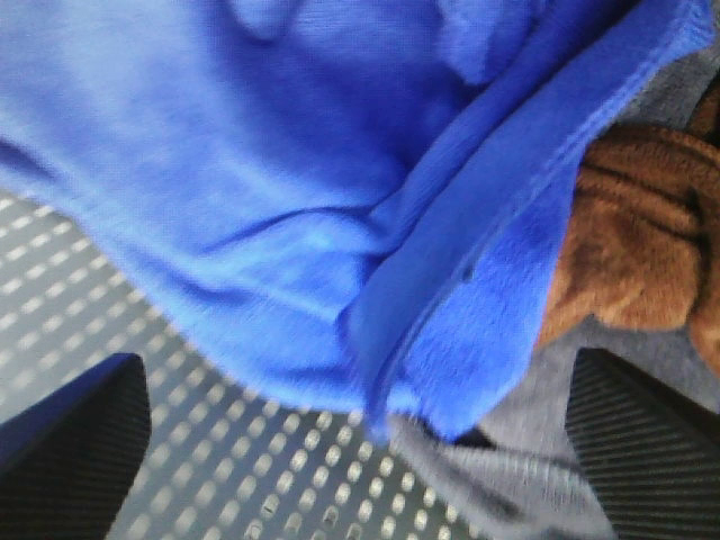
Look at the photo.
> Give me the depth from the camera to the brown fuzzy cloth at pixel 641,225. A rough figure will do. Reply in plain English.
Depth: 162 millimeters.
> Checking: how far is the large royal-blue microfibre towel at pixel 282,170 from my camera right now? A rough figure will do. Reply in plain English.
Roughly 176 millimeters.
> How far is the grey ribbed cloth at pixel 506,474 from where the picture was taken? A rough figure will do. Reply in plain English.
Maybe 193 millimeters.
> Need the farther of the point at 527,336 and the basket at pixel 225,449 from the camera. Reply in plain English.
The basket at pixel 225,449, by depth.
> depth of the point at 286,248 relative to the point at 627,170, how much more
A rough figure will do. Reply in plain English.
About 33 millimeters further away.
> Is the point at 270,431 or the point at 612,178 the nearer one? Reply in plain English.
That's the point at 612,178.
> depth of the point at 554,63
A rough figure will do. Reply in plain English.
About 127 millimeters from the camera.
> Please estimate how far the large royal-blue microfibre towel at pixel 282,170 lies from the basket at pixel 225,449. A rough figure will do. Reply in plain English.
104 millimeters
